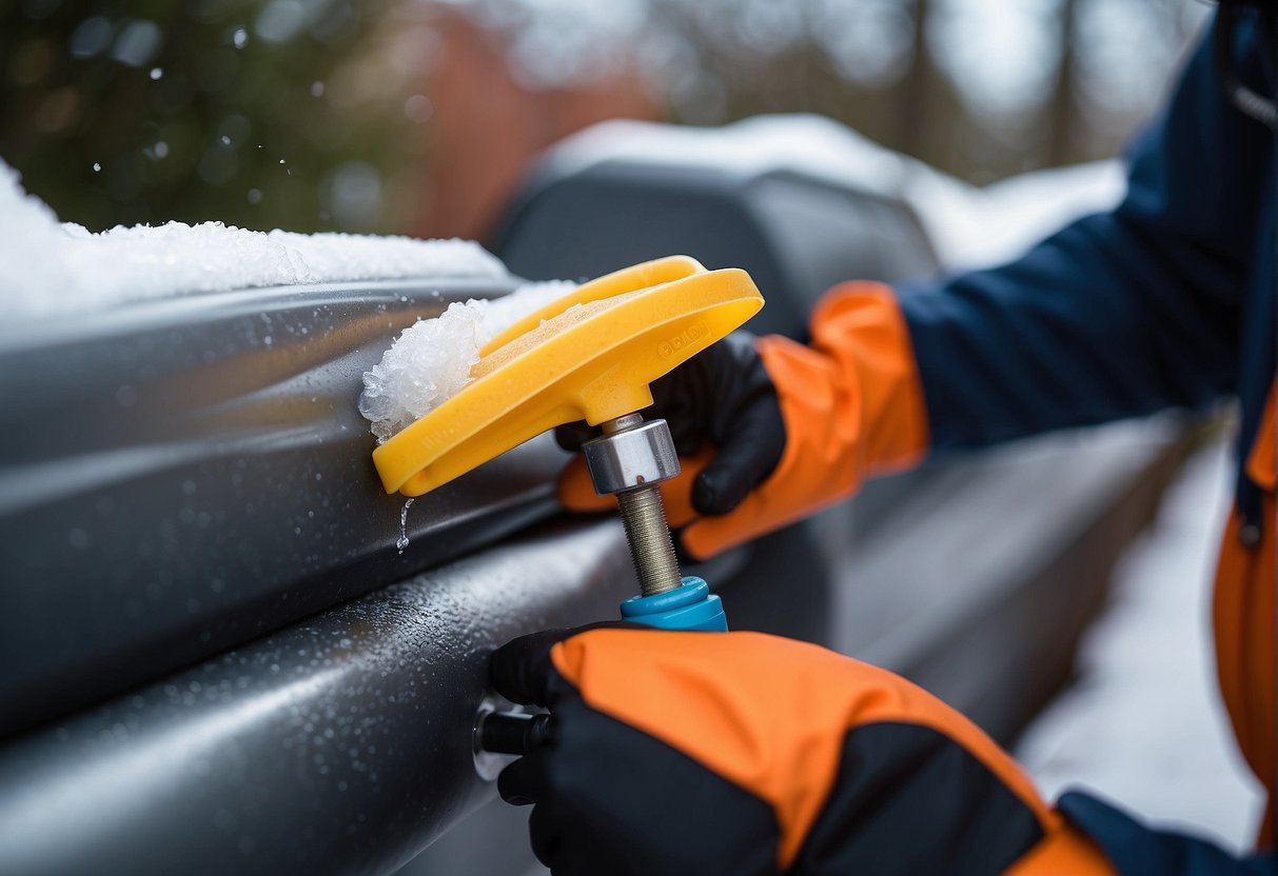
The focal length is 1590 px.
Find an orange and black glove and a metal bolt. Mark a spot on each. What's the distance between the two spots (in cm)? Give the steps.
Orange and black glove: at (781, 423), depth ≈ 102.1 cm
Metal bolt: at (649, 540), depth ≈ 80.5 cm
Difference across the image ≈ 10.6 cm
Depth difference = 102.1 − 80.5 = 21.6 cm
Distance = √(difference across the image² + depth difference²) = √(10.6² + 21.6²) = 24.1 cm
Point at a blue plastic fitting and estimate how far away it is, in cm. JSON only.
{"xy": [679, 608], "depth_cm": 79.5}
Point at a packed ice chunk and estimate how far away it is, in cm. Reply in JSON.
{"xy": [441, 355], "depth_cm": 78.2}
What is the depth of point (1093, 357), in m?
1.38
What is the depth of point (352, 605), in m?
0.80
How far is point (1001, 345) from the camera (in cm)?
134.1
